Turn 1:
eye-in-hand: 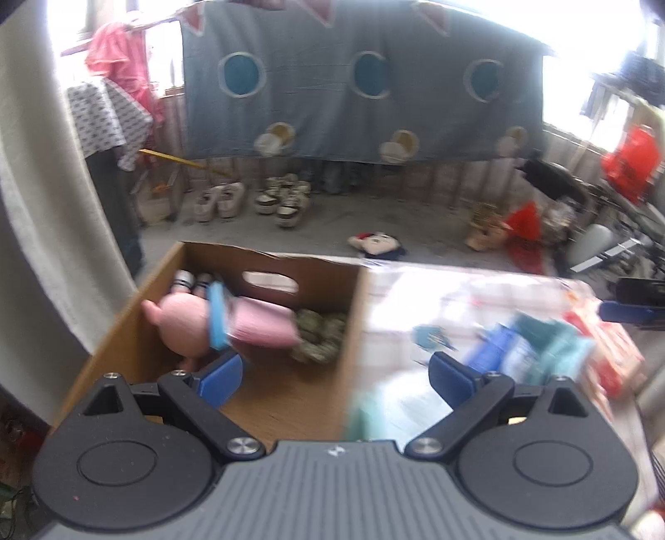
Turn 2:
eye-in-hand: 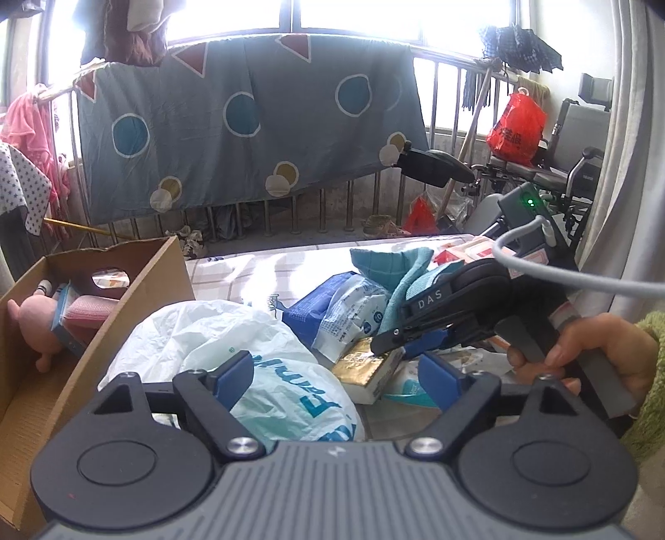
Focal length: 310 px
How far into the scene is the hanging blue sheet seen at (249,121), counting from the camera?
around 1.23 m
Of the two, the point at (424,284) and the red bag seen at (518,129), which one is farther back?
the red bag seen at (518,129)
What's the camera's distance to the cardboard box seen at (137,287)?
around 0.26 m
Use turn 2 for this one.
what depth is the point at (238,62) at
around 1.08 m
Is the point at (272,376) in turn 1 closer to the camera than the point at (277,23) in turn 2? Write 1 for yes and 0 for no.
1
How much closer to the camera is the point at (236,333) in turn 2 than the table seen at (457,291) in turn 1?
0.31 m
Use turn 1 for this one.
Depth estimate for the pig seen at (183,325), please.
around 0.36 m
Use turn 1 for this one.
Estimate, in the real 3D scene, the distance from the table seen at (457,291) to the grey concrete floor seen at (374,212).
around 1.02 m
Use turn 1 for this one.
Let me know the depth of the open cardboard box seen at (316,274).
around 0.42 m
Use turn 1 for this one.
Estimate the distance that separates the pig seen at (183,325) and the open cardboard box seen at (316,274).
around 0.19 m
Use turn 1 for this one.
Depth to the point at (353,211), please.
around 1.47 m
